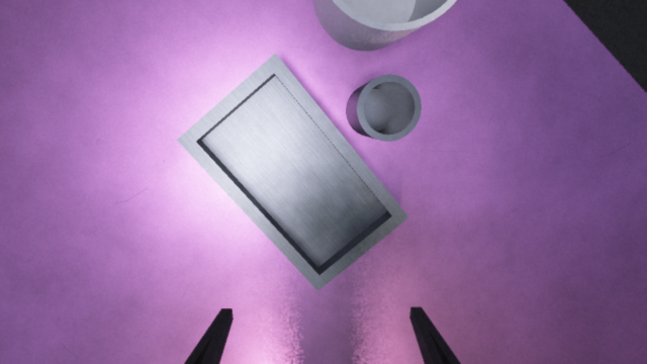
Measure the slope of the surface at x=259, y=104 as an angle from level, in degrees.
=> 0
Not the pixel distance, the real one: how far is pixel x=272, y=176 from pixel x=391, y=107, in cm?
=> 9.6
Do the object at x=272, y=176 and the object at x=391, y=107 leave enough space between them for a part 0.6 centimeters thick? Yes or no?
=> yes
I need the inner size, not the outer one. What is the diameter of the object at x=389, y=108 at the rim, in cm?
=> 3.0
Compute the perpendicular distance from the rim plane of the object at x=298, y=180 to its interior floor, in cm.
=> 1.3
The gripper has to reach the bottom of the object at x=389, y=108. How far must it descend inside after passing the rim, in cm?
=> 4.3
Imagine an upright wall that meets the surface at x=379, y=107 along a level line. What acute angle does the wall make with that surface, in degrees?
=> 90
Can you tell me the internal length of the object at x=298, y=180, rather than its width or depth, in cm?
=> 12.2
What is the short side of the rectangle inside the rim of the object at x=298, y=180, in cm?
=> 6.6
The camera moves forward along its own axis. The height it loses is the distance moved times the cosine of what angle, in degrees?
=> 11
